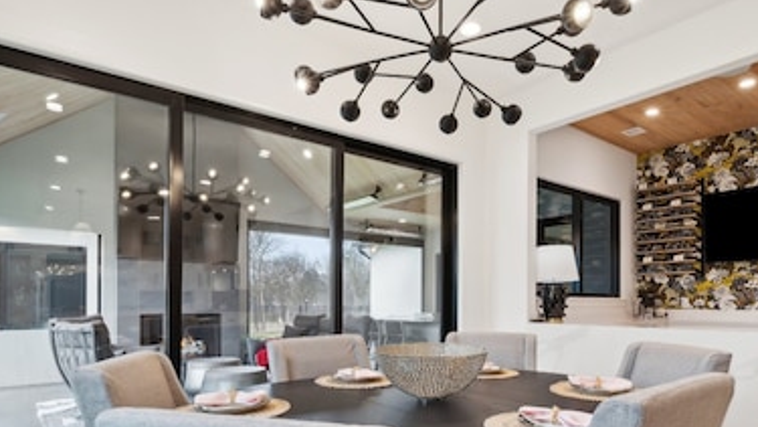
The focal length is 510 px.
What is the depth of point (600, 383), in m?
1.759
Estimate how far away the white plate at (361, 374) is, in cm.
203.7
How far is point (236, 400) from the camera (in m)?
1.502
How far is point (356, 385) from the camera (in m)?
1.979
